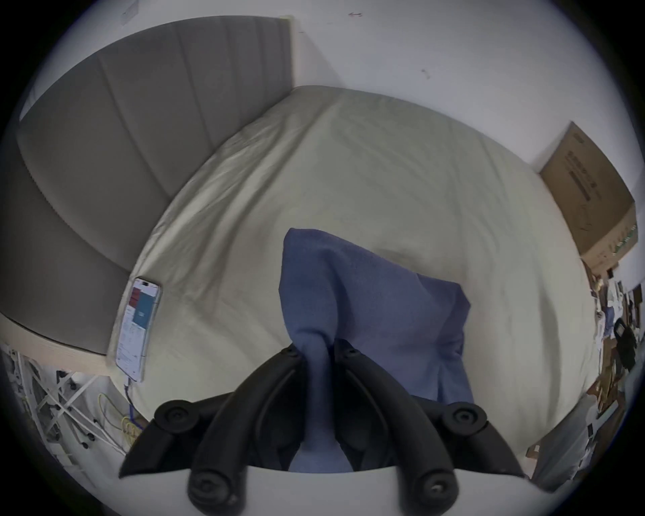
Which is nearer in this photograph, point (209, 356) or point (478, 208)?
point (209, 356)

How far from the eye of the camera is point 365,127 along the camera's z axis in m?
0.423

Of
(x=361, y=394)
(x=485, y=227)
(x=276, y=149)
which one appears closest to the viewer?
(x=361, y=394)

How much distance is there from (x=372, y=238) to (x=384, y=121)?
1.447ft

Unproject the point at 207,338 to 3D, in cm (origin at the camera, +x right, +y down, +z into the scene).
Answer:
(-14.1, 9.7, 19.2)

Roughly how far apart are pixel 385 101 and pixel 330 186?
62.6cm

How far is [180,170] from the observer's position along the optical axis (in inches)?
11.24

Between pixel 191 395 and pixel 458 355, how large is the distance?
33.0 centimetres

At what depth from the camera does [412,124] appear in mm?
466

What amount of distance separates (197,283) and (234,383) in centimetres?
13.9

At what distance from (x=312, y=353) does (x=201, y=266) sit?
0.222 metres

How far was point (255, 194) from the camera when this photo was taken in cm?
29.5

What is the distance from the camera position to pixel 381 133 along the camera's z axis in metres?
0.411

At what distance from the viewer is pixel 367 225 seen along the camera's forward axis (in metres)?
0.273

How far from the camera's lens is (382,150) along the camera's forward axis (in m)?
0.369

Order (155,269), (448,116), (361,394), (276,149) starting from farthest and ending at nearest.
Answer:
1. (448,116)
2. (276,149)
3. (155,269)
4. (361,394)

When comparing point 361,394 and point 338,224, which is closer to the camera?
point 361,394

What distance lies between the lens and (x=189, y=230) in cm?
26.4

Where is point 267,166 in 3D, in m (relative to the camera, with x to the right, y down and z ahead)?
(-0.106, -0.178, 0.331)

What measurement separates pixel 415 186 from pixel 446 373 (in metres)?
0.313

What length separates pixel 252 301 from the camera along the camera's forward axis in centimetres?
21.7

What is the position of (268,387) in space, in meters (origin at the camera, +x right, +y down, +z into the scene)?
(-0.021, 0.050, 0.062)

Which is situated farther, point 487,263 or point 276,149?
point 276,149
